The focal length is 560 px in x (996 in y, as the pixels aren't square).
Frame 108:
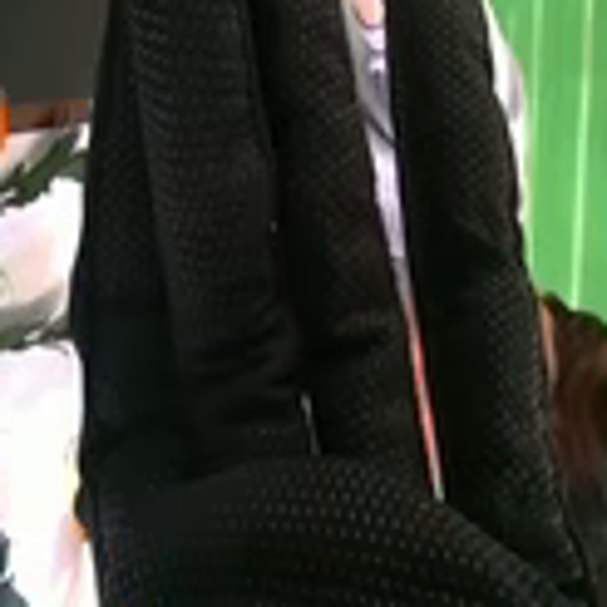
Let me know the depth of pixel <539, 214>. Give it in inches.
47.9 inches

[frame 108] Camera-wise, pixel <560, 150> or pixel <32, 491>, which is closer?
pixel <32, 491>

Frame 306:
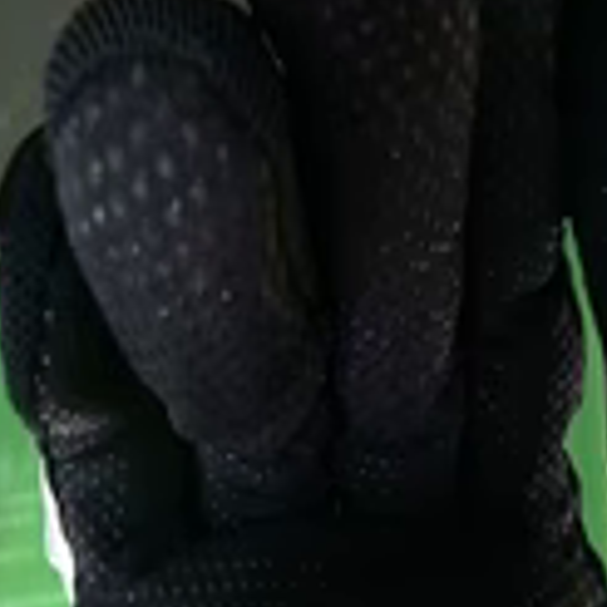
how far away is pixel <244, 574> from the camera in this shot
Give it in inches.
2.9 inches

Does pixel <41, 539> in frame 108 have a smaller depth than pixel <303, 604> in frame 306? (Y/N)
N

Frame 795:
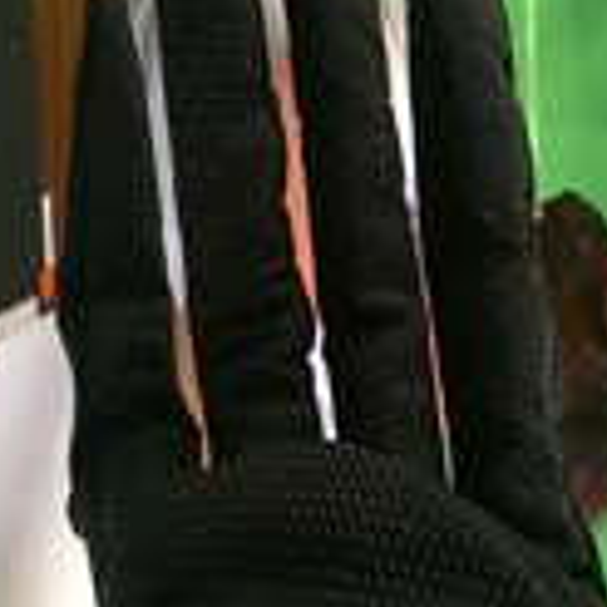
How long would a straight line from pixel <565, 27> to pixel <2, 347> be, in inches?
46.0 inches

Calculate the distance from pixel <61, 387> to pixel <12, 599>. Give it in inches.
2.8 inches

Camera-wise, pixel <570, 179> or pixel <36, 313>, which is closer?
pixel <36, 313>

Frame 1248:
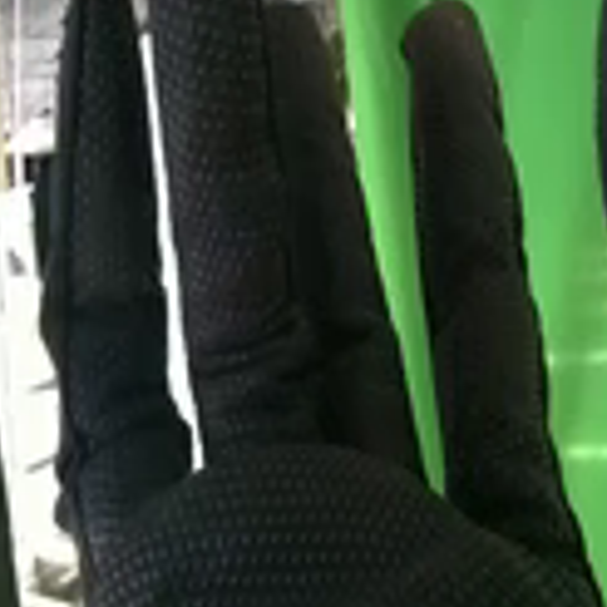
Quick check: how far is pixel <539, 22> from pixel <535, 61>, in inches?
1.5 inches

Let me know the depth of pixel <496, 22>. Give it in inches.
38.1 inches

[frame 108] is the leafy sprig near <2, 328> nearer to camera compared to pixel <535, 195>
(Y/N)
Y

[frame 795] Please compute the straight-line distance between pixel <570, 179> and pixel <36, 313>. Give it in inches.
45.3 inches

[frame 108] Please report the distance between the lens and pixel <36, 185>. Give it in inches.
10.3 inches

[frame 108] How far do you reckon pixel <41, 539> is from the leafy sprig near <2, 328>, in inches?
2.6 inches

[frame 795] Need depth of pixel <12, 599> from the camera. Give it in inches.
11.7 inches

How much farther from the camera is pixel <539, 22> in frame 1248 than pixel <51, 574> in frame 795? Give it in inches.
23.5 inches

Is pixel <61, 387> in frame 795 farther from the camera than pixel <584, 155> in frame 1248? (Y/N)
N

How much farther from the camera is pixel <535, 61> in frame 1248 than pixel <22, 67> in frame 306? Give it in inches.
30.1 inches

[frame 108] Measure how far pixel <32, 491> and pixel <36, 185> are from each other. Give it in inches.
3.2 inches

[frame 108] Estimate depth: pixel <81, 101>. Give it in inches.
11.6 inches

